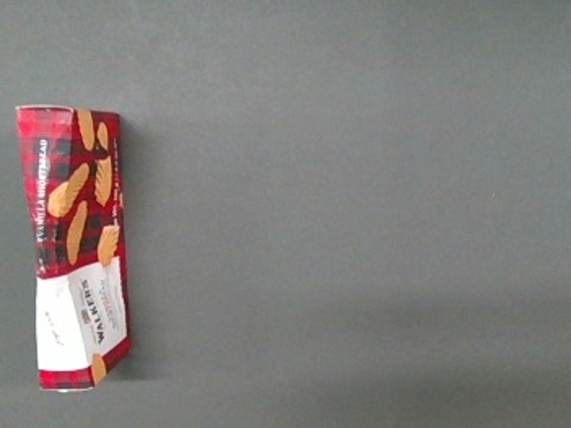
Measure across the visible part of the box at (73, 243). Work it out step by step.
Actual size ≈ 21.0 cm
Edge pixels: (67, 107), (80, 390)
Size in the image = √((80 − 67)² + (390 − 107)²) = 283 px
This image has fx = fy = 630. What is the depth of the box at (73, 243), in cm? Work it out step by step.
Distance from the camera = focal length × actual size / size in the image = 630 × 21.0 / 283 = 46.7 cm
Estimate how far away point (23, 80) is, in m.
0.530
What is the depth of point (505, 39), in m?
0.517
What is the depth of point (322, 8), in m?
0.514
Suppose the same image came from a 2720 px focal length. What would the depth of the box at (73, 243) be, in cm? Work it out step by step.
Distance from the camera = focal length × actual size / size in the image = 2720 × 21.0 / 283 = 201.8 cm
